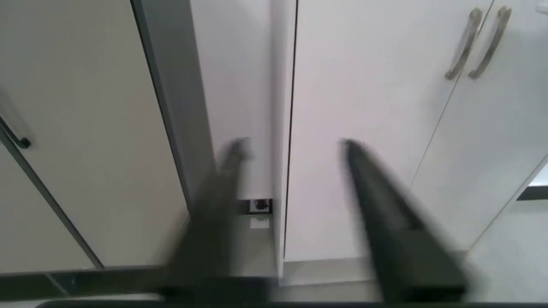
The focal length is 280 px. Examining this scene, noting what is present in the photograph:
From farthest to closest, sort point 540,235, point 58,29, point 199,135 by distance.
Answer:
point 540,235, point 199,135, point 58,29

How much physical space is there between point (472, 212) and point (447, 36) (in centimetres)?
48.8

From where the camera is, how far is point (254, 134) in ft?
2.826

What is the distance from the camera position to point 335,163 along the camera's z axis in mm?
576

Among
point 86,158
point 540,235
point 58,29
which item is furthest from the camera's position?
point 540,235

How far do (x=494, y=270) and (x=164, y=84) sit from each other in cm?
111.7

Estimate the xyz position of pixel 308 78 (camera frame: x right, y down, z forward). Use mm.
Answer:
(59, -132, 458)

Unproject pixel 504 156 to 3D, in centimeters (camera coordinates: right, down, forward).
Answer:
(49.5, -0.3, 58.8)

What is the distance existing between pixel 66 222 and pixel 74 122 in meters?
0.274

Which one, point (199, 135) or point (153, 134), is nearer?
point (153, 134)

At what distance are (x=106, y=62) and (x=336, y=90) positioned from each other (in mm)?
364

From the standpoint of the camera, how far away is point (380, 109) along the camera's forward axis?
1.640ft

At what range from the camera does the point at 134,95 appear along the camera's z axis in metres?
0.453

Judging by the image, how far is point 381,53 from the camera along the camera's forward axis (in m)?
0.437

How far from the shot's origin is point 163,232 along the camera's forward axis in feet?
2.159

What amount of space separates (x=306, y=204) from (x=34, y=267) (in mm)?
705

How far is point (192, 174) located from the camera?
618 millimetres

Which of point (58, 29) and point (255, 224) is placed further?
point (255, 224)

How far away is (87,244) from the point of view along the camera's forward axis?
66.4cm

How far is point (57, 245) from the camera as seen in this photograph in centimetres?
65.8

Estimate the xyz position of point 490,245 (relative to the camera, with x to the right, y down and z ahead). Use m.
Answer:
(0.757, 0.304, 0.960)

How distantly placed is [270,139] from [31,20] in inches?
23.69
